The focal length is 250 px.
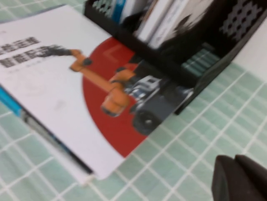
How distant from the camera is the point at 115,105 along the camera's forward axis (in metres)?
0.354

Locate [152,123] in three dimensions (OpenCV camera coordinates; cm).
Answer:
(3.1, 2.8, 34.9)

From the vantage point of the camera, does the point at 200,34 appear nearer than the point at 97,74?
No

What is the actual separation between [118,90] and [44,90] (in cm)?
10.4

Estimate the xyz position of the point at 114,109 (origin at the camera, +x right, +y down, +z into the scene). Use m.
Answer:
(-0.022, 0.008, 0.349)

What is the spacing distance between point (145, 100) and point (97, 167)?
13.4cm

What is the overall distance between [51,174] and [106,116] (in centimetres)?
10.2

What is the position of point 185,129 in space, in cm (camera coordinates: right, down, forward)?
(9.6, 4.4, 43.7)

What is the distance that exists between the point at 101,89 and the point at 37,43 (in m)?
0.136

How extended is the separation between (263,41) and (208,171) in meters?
0.343

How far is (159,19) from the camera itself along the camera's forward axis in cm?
39.8

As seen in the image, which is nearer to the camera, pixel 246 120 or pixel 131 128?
pixel 131 128

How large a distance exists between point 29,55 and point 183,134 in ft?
0.905

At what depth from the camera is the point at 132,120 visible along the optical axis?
34.3 centimetres

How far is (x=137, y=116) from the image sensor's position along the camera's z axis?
35.0 centimetres

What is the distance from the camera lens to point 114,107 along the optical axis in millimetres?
352

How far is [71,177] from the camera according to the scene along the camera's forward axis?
12.96 inches

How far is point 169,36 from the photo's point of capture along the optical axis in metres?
0.422

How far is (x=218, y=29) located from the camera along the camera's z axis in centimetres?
60.6

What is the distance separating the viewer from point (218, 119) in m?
0.475
